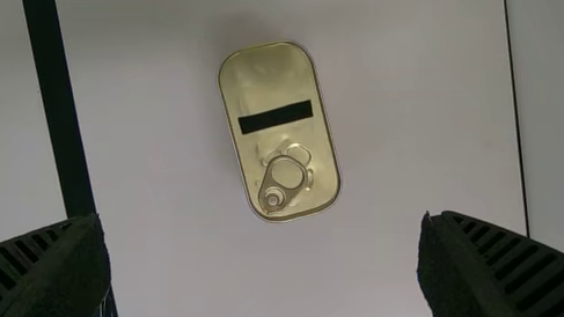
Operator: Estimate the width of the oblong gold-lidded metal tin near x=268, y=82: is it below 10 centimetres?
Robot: yep
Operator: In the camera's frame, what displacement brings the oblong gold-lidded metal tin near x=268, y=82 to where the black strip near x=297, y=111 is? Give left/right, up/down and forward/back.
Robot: 1.6 centimetres right, 1.6 centimetres down, 0.4 centimetres forward
